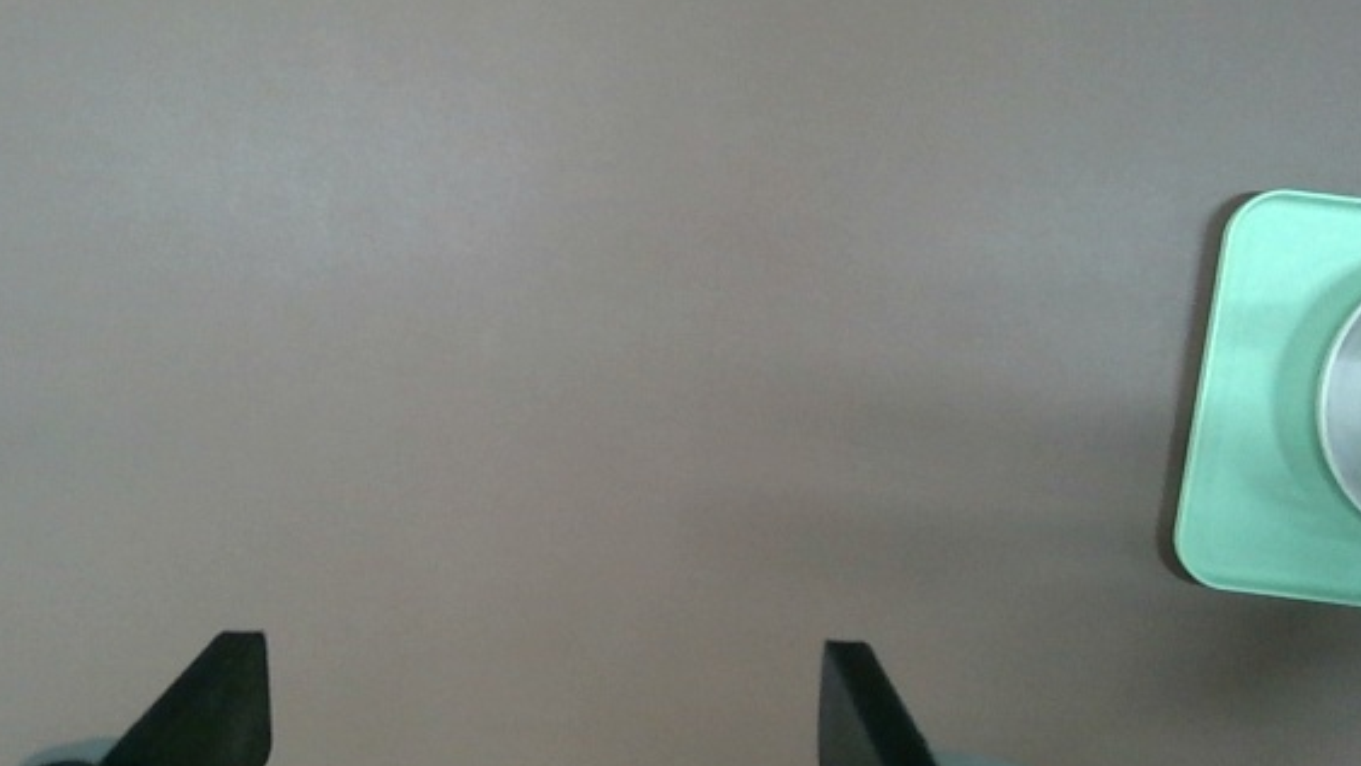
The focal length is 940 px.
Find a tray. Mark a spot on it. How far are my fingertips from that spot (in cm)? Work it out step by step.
Where the fingertips would meet: pixel (545, 693), depth ≈ 16.4 cm
Tray: pixel (1277, 402), depth ≈ 61.5 cm
Forward = object depth − fingertip depth = 61.5 − 16.4 = 45.1 cm
Right of the fingertips ≈ 45.6 cm
Down from the fingertips ≈ -2.0 cm
Distance = √(forward² + right² + down²) = √(45.1² + 45.6² + (-2.0)²) = 64.2 cm
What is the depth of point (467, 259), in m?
0.628
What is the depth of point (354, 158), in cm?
62.6
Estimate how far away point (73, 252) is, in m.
0.633
